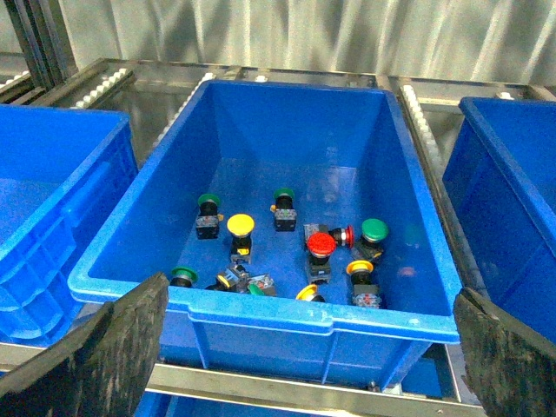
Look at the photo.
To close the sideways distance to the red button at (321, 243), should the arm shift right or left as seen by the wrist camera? right
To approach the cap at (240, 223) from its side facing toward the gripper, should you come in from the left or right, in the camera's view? right
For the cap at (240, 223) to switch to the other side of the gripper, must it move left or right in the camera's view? right
